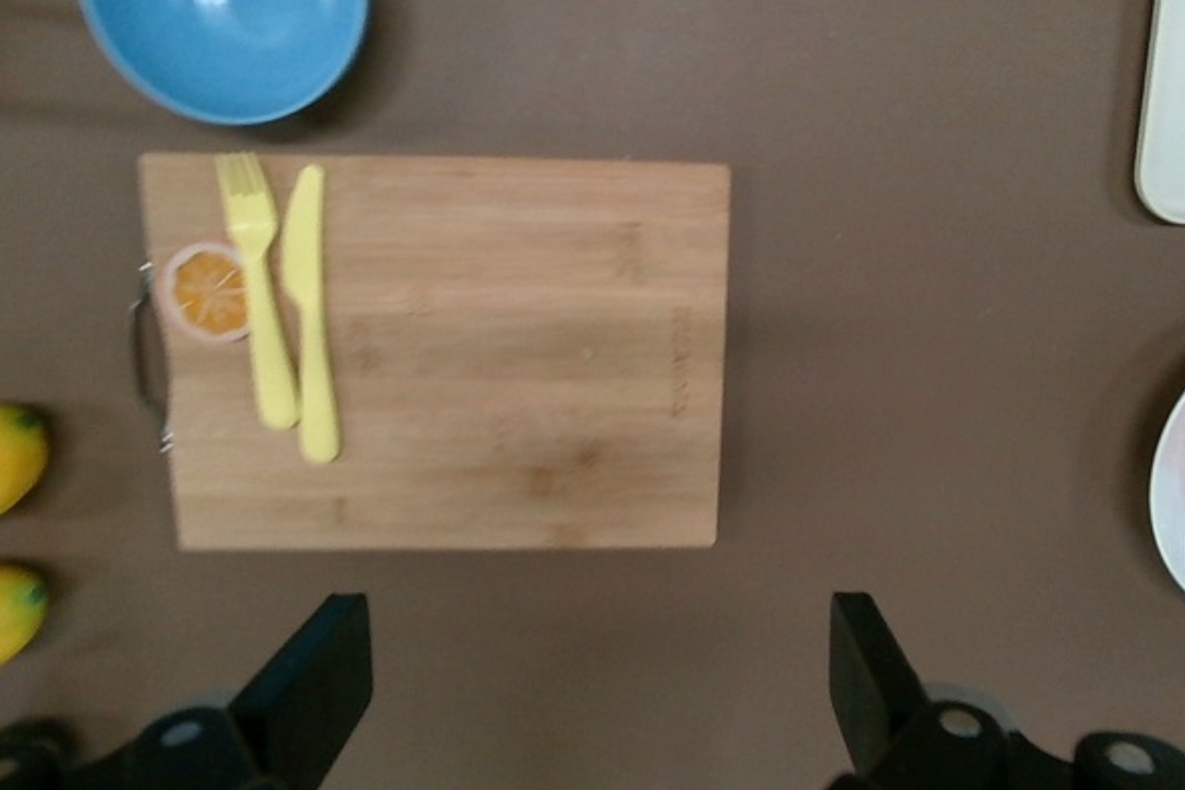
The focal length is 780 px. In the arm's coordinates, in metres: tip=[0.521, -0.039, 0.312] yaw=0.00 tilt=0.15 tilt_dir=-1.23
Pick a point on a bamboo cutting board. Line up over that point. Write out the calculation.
Bamboo cutting board: pixel (527, 307)
Where the gripper would land: (607, 305)
Offset right in the picture ~ -0.047 m
Offset up in the picture ~ 0.001 m
Picture right, in the arm's axes = (cos(yaw), sin(yaw)) = (cos(0.00), sin(0.00)) = (1.000, 0.000)
Picture up, in the arm's axes = (-sin(yaw), cos(yaw)) = (0.000, 1.000)
Move = offset right * picture right + offset up * picture up = -0.047 * (1.000, 0.000) + 0.001 * (0.000, 1.000) = (-0.047, 0.001) m
New position = tip + move = (0.521, -0.039) + (-0.047, 0.001) = (0.474, -0.038) m
Length of the move = sqrt((-0.047)**2 + 0.001**2) = 0.047 m
Lined up already (within 0.02 m)? 0.047 >= 0.02, so no
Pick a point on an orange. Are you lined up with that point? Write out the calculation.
Orange: pixel (204, 297)
Where the gripper would land: (607, 305)
Offset right in the picture ~ -0.229 m
Offset up in the picture ~ 0.013 m
Picture right, in the arm's axes = (cos(yaw), sin(yaw)) = (cos(0.00), sin(0.00)) = (1.000, 0.000)
Picture up, in the arm's axes = (-sin(yaw), cos(yaw)) = (0.000, 1.000)
Move = offset right * picture right + offset up * picture up = -0.229 * (1.000, 0.000) + 0.013 * (0.000, 1.000) = (-0.229, 0.013) m
New position = tip + move = (0.521, -0.039) + (-0.229, 0.013) = (0.292, -0.026) m
Length of the move = sqrt((-0.229)**2 + 0.013**2) = 0.229 m
Lined up (within 0.02 m)? 0.229 >= 0.02, so no
